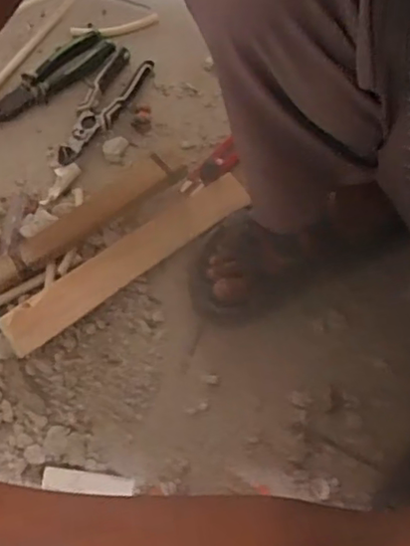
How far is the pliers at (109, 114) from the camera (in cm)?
77.7
